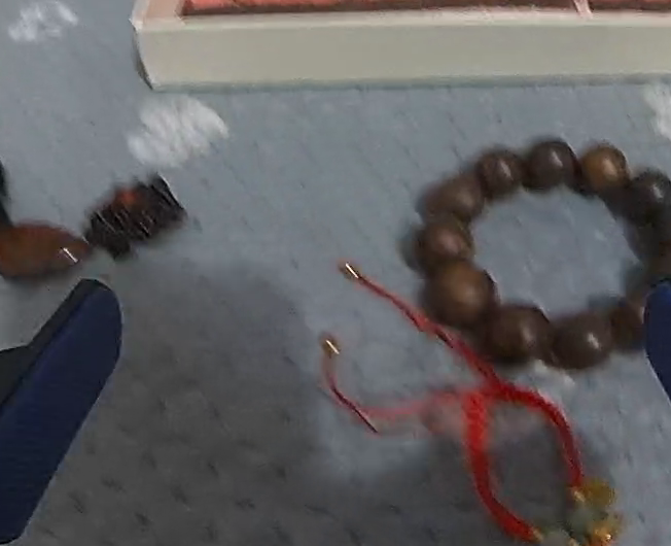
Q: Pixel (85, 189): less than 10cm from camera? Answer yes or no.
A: No.
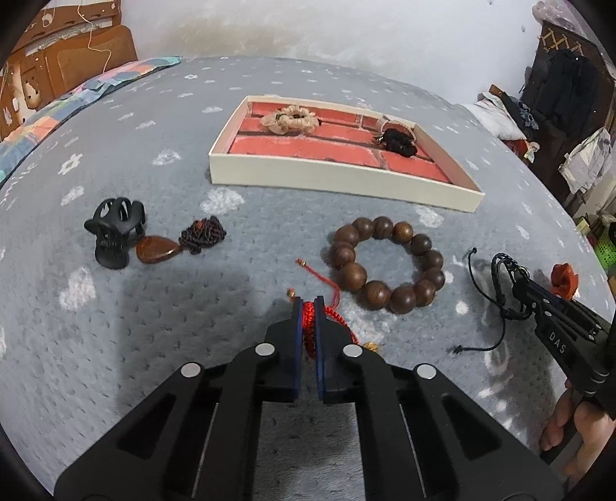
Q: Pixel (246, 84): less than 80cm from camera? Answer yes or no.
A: Yes.
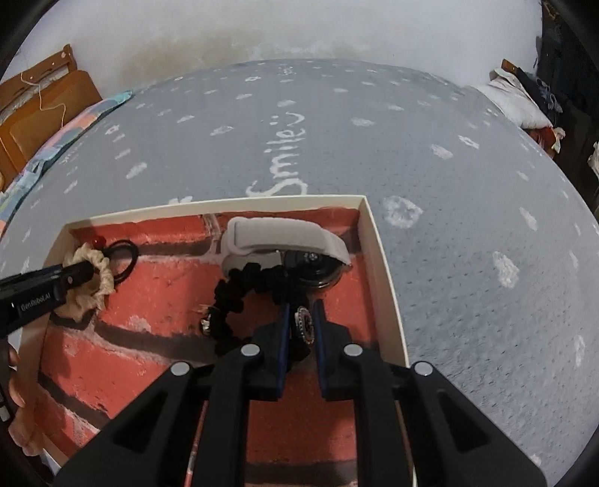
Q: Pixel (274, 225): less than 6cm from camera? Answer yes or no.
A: No.
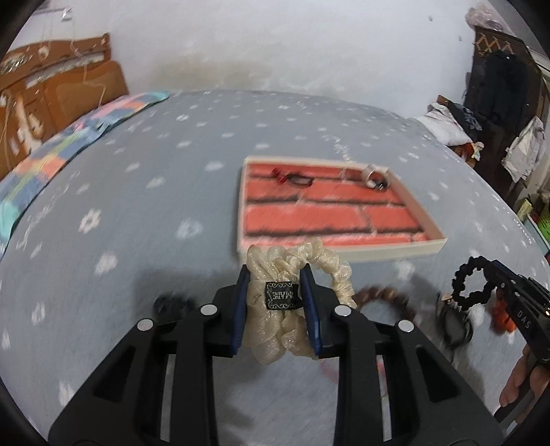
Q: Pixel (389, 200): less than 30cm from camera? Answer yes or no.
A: No.
